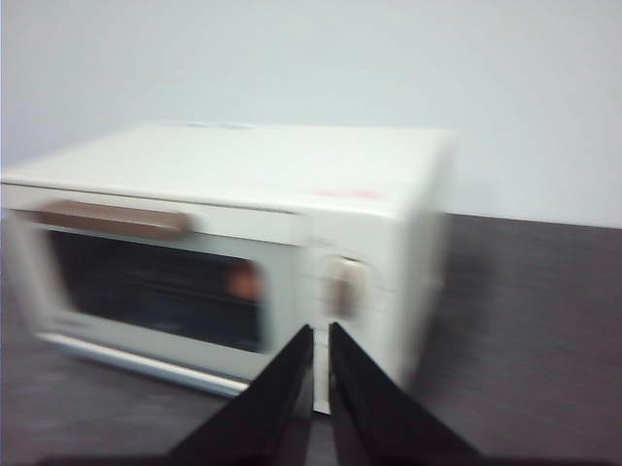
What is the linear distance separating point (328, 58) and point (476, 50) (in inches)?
8.23

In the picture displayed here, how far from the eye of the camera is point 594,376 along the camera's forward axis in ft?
1.300

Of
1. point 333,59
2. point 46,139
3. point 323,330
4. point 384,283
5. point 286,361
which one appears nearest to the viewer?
point 286,361

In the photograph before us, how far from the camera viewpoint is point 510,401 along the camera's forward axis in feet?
1.235

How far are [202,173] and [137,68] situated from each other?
506 millimetres

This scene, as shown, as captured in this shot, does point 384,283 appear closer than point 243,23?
Yes

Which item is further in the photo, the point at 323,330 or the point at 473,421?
the point at 473,421

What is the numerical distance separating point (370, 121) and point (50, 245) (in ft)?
1.533

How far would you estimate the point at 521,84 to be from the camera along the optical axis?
2.007 feet

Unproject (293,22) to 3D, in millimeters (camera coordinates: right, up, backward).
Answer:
(-38, 306, -644)

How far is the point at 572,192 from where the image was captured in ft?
2.141

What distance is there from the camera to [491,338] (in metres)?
0.450

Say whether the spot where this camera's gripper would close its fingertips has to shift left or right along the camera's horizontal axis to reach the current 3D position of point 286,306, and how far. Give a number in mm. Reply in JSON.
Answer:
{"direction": "left", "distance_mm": 24}

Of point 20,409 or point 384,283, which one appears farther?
point 20,409

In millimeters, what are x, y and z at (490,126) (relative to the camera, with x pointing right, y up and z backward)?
(252, 154, -646)

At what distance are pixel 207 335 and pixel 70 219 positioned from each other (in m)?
0.136

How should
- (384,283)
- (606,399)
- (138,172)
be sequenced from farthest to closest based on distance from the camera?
1. (606,399)
2. (138,172)
3. (384,283)

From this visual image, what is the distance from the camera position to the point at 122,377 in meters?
0.430

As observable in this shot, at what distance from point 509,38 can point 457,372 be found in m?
0.450

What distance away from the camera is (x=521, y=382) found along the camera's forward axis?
1.296 feet

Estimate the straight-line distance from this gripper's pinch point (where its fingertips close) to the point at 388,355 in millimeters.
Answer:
188

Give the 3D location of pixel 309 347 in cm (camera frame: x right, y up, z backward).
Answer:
(-0.2, -2.8, -10.5)

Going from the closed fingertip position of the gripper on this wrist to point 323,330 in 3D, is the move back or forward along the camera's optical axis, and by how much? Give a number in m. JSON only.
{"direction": "forward", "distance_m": 0.182}

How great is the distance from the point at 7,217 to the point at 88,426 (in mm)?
196

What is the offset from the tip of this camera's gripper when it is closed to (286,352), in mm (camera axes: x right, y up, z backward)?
(-9, 1, 22)

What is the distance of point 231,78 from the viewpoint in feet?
2.299

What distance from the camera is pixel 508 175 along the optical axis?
2.196 ft
